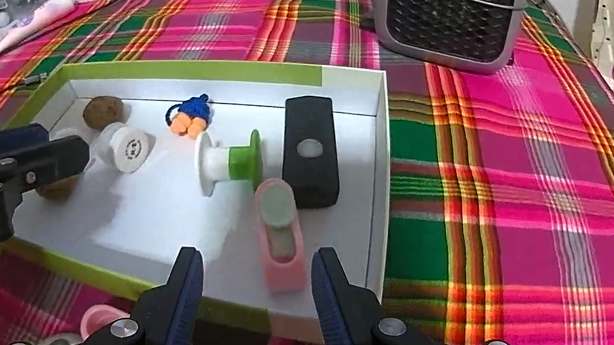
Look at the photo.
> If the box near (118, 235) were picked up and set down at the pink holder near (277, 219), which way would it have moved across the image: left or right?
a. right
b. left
a
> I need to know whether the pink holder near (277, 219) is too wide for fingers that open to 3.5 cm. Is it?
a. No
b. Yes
a
